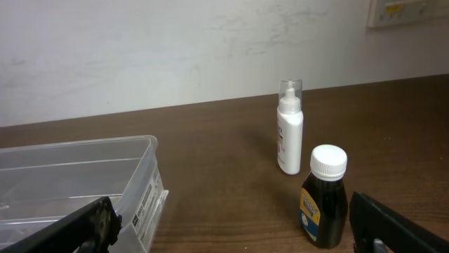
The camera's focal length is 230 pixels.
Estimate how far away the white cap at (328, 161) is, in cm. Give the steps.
Actual size ~ 3.3 cm
Edges: (328, 145), (328, 180)
Size in pixels = 180 - 145 = 35 px
Distance from the camera = focal length * actual size / size in pixels = 230 * 3.3 / 35 = 21.7 cm
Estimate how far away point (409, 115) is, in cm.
44.9
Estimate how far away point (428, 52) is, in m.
0.566
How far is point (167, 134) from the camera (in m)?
0.503
